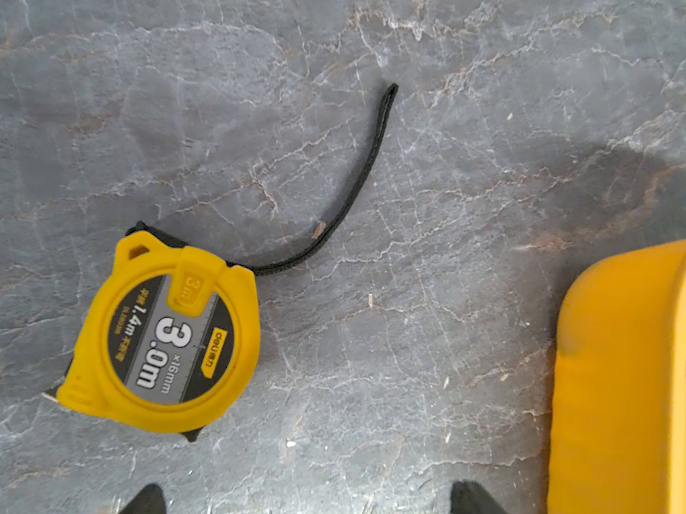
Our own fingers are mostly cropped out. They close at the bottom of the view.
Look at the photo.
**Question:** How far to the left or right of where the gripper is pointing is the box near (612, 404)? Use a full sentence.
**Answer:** The lateral offset of the box near (612, 404) from the gripper fingertips is 5.0 inches to the right.

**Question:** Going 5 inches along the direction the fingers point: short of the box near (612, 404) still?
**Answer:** No.

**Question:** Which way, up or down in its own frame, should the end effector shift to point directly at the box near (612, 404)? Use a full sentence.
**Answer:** For pointing at the box near (612, 404), the required vertical shift in the gripper's frame is down.

